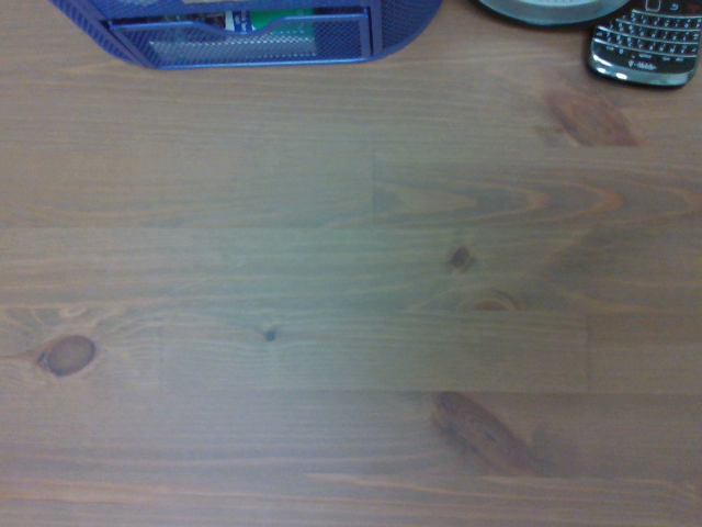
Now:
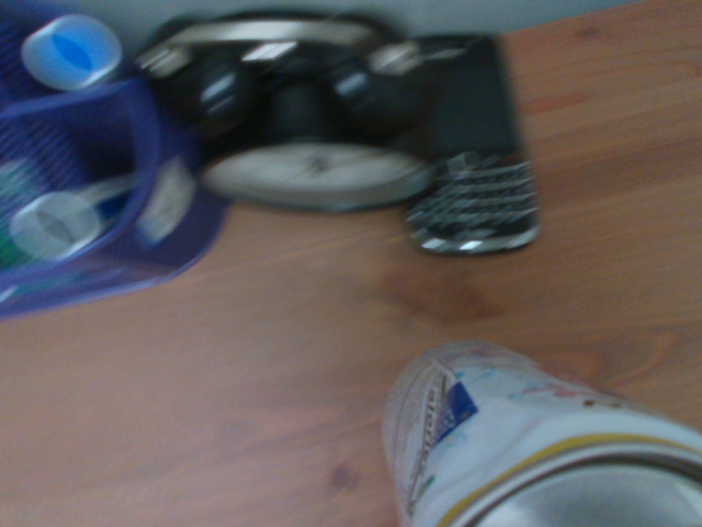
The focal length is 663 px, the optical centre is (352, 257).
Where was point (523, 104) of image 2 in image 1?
out of view
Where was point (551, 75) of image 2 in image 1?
out of view
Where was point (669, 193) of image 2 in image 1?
out of view
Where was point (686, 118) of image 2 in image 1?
out of view
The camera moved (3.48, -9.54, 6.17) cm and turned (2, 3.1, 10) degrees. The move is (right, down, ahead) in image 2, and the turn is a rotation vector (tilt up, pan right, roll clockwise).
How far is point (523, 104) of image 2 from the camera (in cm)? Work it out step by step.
Same point in image 1: out of view, so can't triangulate
Depth ~ 37.7 cm
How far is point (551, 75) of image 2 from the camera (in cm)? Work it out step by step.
Same point in image 1: out of view, so can't triangulate
Depth ~ 38.1 cm
